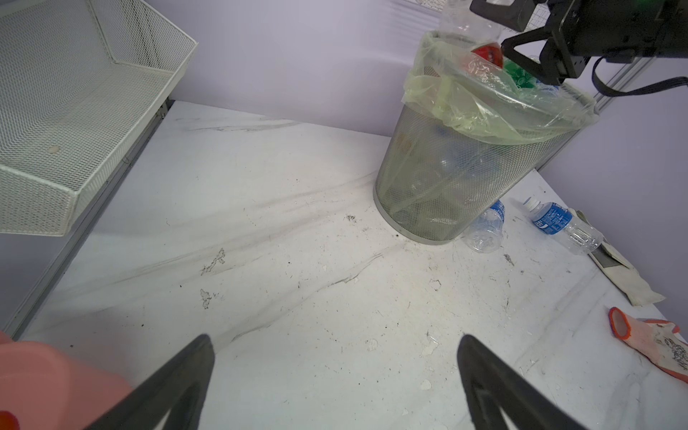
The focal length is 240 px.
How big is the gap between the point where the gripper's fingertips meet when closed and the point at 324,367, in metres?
0.264

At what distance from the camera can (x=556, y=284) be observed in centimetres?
51.0

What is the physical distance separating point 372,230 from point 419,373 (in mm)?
232

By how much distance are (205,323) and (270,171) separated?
297 mm

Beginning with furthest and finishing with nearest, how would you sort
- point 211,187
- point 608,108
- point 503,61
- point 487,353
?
point 608,108 > point 211,187 > point 503,61 > point 487,353

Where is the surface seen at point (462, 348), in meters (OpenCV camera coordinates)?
(0.048, 0.049, 0.093)

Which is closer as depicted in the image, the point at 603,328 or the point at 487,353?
the point at 487,353

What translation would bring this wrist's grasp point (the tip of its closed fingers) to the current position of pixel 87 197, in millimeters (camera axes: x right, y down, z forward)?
(-222, -62, 121)

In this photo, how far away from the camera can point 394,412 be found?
30.4cm

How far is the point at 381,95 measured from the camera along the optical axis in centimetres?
65.9

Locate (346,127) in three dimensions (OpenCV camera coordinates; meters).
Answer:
(0.026, -0.231, 0.714)

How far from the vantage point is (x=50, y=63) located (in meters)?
0.290

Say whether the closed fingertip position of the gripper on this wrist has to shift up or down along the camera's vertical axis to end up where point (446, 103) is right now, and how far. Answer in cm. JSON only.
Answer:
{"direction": "up", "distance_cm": 18.1}

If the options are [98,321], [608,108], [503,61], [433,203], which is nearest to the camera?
[98,321]

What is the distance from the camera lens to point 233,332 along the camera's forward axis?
0.318m

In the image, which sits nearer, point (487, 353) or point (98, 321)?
point (487, 353)

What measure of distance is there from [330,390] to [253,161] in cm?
41.9

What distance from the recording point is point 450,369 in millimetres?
351

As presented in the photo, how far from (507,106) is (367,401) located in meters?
0.371

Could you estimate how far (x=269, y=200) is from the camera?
467mm

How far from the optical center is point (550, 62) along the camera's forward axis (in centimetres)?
26.0

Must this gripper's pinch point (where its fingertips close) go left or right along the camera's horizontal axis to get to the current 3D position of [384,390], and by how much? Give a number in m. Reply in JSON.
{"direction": "right", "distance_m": 0.063}

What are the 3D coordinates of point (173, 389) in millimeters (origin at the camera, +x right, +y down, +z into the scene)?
(-49, 50, 72)

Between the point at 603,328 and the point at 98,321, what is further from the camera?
the point at 603,328

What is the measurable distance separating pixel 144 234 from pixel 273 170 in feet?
0.810

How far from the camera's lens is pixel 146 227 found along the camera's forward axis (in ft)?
1.244

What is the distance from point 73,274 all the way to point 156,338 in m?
0.144
